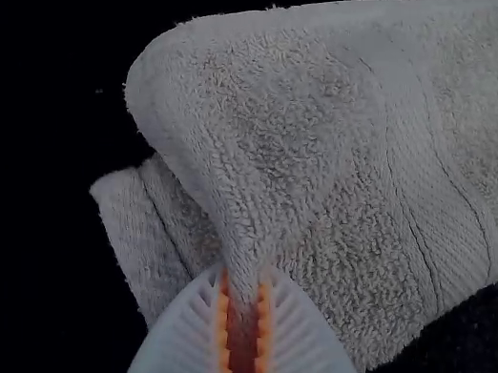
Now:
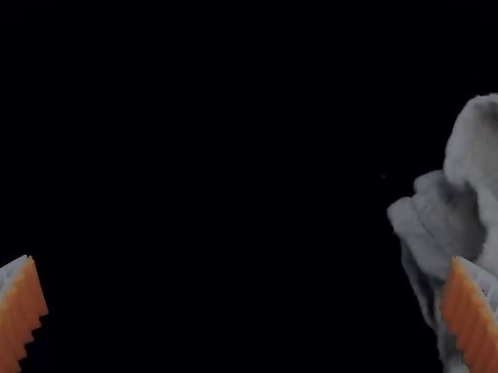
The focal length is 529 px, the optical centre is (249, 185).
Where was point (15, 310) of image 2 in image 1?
on the gripper
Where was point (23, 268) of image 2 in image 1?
on the gripper
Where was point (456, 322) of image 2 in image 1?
on the gripper
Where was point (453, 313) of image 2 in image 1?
on the gripper
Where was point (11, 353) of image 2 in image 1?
on the gripper
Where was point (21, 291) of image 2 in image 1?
on the gripper
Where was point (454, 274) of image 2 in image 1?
on the gripper
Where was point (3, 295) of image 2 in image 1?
on the gripper
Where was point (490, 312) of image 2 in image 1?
on the gripper
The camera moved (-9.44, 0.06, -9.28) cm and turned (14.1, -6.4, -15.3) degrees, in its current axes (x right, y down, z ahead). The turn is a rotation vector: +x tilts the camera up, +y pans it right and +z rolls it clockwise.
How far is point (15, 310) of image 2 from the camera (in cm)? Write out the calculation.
In image 1: it moves with the camera, so can't triangulate
Estimated depth ≈ 10.0 cm
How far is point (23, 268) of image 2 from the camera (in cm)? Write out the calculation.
In image 1: it moves with the camera, so can't triangulate
Estimated depth ≈ 10.8 cm
